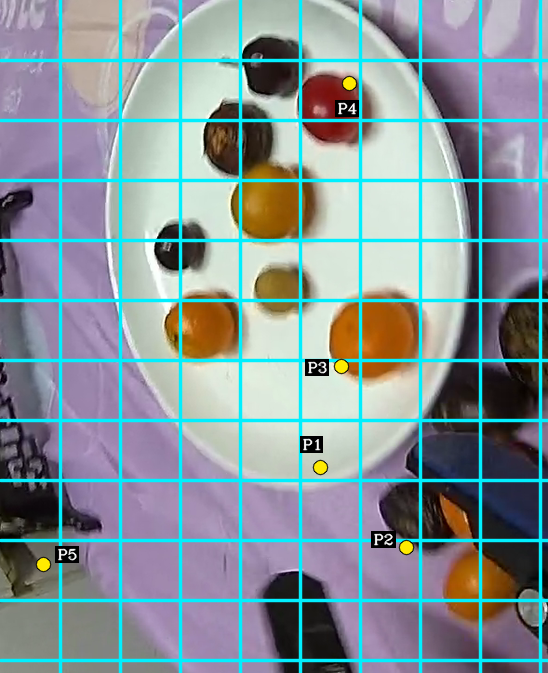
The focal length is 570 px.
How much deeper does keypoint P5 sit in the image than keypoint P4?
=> Roughly 126.4 cm
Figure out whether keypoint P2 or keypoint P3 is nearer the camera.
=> Keypoint P3
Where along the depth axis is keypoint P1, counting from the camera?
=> Roughly 28.1 cm
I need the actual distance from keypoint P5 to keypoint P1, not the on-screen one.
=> Roughly 152.9 cm
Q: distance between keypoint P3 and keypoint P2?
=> Roughly 11.6 cm
